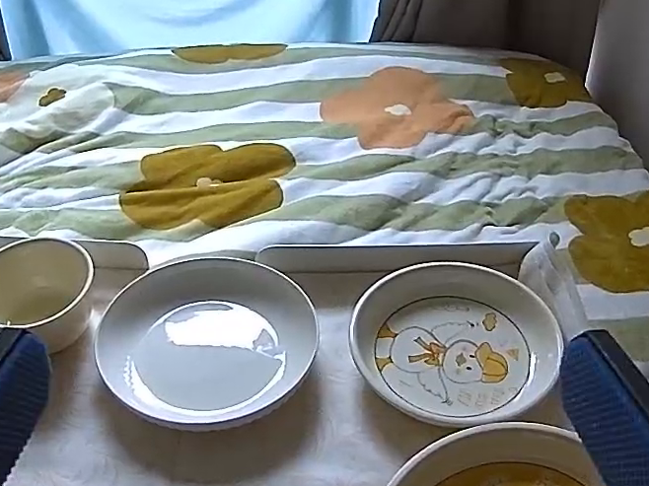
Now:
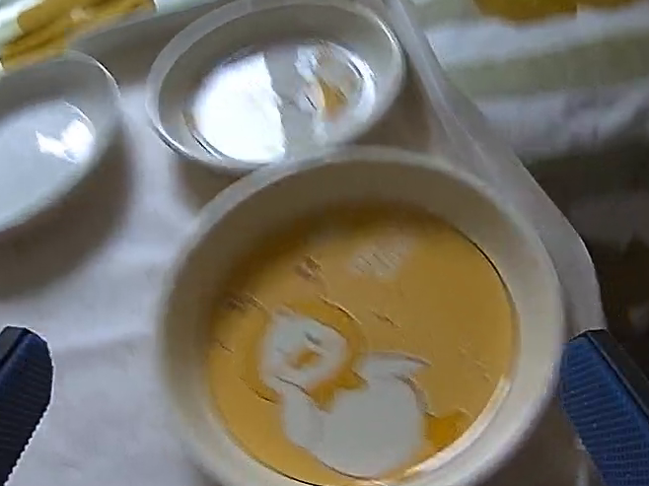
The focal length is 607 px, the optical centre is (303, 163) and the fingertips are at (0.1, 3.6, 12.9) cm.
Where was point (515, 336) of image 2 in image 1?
out of view
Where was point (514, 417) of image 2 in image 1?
out of view
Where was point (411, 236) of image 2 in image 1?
out of view
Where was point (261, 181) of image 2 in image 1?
[452, 440]
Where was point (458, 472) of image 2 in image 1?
out of view
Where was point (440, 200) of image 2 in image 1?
[585, 471]
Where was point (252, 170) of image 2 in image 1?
[434, 421]
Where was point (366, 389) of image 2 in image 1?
out of view
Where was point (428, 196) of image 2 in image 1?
[577, 467]
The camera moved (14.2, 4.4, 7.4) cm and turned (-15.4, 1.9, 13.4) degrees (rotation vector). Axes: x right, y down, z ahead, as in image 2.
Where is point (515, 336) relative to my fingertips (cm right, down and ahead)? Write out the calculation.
Same point in image 1: out of view, so can't triangulate
Depth: about 26.6 cm
Right of the camera: about 10.0 cm
Down from the camera: about 8.1 cm
Offset = (right, down, depth) - fingertips = (10.0, 8.1, 26.6) - (0.1, 3.6, 12.9) = (9.9, 4.5, 13.7) cm
Between the fingers? no
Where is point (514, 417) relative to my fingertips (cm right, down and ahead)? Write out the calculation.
Same point in image 1: out of view, so can't triangulate
Depth: about 22.8 cm
Right of the camera: about 8.8 cm
Down from the camera: about 10.7 cm
Offset = (right, down, depth) - fingertips = (8.8, 10.7, 22.8) - (0.1, 3.6, 12.9) = (8.7, 7.1, 9.9) cm
Between the fingers? no
